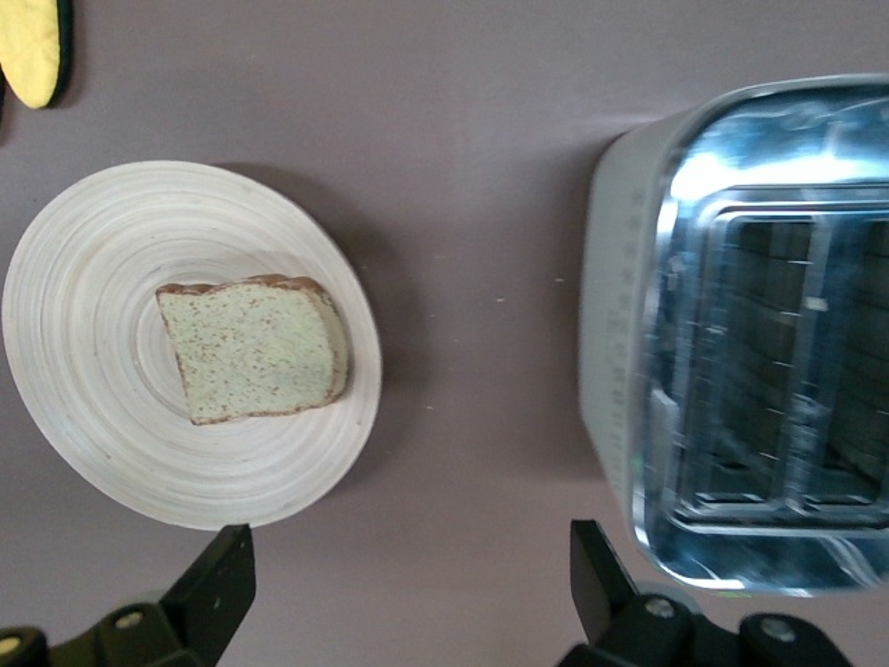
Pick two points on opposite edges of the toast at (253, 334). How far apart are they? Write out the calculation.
Physical size ≈ 11.1 cm
Edges: (247, 278), (264, 416)
Size in the image = sqrt((264 - 247)^2 + (416 - 278)^2) = 139 px
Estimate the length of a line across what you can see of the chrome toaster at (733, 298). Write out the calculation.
Physical size ≈ 24.3 cm
Edges: (733, 91), (733, 591)
Size in the image = 591 - 91 = 500 px
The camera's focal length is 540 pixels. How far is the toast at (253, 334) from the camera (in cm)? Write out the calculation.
Depth = focal length * physical size / size in the image = 540 * 11.1 / 139 = 43.1 cm
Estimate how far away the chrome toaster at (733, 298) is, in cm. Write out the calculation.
Depth = focal length * physical size / size in the image = 540 * 24.3 / 500 = 26.2 cm
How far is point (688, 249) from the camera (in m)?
0.235
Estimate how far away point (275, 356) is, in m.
0.420
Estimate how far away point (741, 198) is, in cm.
22.6
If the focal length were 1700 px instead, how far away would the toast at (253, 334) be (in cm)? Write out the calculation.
Depth = focal length * physical size / size in the image = 1700 * 11.1 / 139 = 135.8 cm
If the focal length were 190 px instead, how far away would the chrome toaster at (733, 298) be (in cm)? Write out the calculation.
Depth = focal length * physical size / size in the image = 190 * 24.3 / 500 = 9.2 cm
